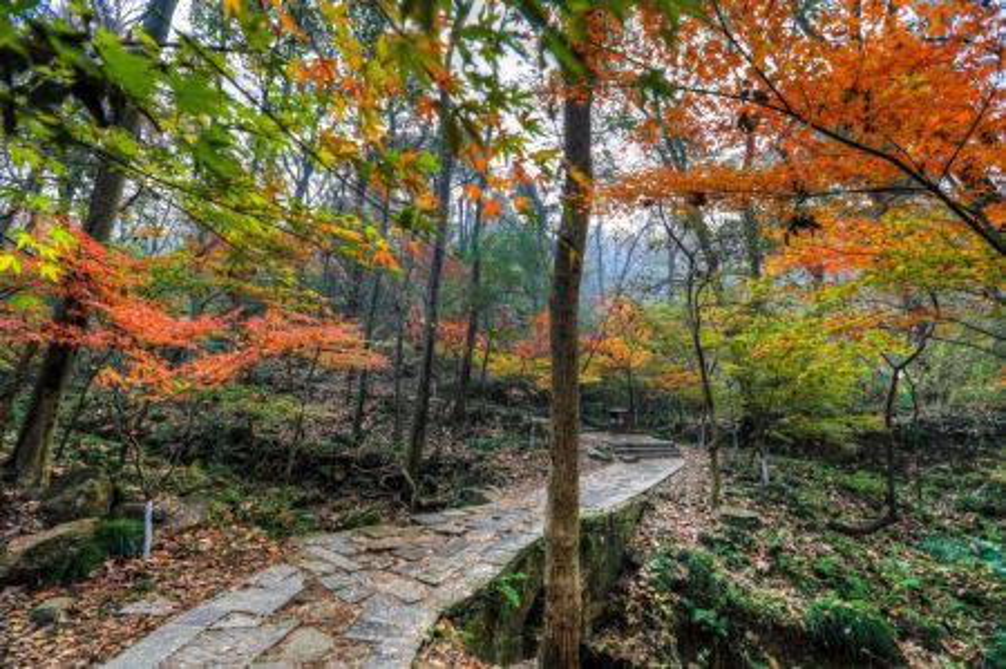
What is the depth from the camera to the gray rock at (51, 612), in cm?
361.3
